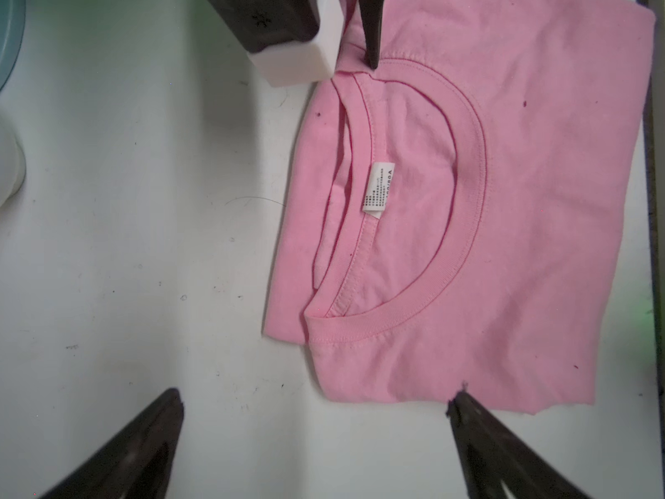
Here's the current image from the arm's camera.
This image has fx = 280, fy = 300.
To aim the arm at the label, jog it 43 mm to the right and 37 mm up.
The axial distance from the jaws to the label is 133 mm.
